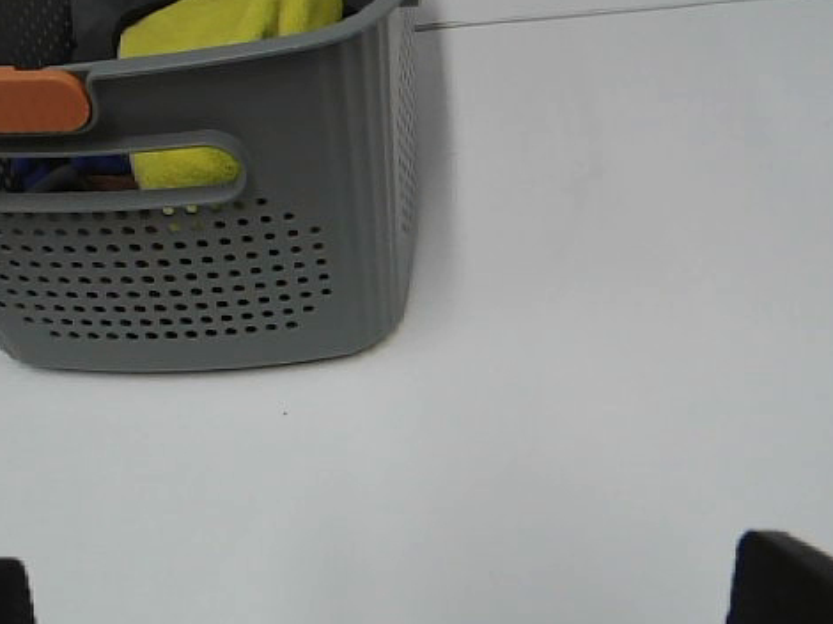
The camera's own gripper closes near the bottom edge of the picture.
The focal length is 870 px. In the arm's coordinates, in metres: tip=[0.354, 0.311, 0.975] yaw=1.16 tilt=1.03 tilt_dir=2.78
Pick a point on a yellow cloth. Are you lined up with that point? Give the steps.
Yellow cloth: pixel (225, 27)
Where the gripper would land, going straight down: below the picture
Error right in the picture: about -0.087 m
Error up in the picture: about 0.392 m
Picture right, in the arm's axes = (cos(yaw), sin(yaw)) = (cos(1.16), sin(1.16)) = (0.399, 0.917)
Picture up, in the arm's axes = (-sin(yaw), cos(yaw)) = (-0.917, 0.399)
Move = error right * picture right + error up * picture up = -0.087 * (0.399, 0.917) + 0.392 * (-0.917, 0.399) = (-0.394, 0.077) m
Goal = tip + move = (0.354, 0.311) + (-0.394, 0.077) = (-0.040, 0.388) m
Length of the move = sqrt((-0.394)^2 + 0.077^2) = 0.401 m
Lined up (within 0.02 m)? 0.401 >= 0.02, so no
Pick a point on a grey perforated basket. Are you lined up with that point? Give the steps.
Grey perforated basket: pixel (190, 256)
Where the gripper would land, going straight down: below the picture
Error right in the picture: about -0.091 m
Error up in the picture: about 0.236 m
Picture right, in the arm's axes = (cos(yaw), sin(yaw)) = (cos(1.16), sin(1.16)) = (0.399, 0.917)
Picture up, in the arm's axes = (-sin(yaw), cos(yaw)) = (-0.917, 0.399)
Move = error right * picture right + error up * picture up = -0.091 * (0.399, 0.917) + 0.236 * (-0.917, 0.399) = (-0.253, 0.011) m
Goal = tip + move = (0.354, 0.311) + (-0.253, 0.011) = (0.101, 0.322) m
Length of the move = sqrt((-0.253)^2 + 0.011^2) = 0.253 m
Lined up (within 0.02 m)? 0.253 >= 0.02, so no
